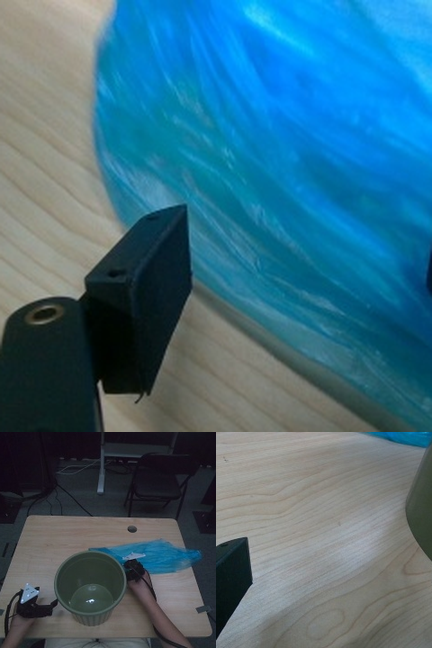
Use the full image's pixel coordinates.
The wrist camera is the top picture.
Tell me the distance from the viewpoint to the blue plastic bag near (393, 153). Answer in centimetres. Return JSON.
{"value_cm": 12}

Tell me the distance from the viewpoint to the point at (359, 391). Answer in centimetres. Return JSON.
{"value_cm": 10}

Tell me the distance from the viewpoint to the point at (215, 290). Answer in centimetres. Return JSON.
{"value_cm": 11}

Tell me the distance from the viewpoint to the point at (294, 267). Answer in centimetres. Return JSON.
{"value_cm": 11}

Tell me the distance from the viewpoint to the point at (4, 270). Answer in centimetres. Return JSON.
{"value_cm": 13}

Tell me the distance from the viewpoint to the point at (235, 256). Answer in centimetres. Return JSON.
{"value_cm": 12}

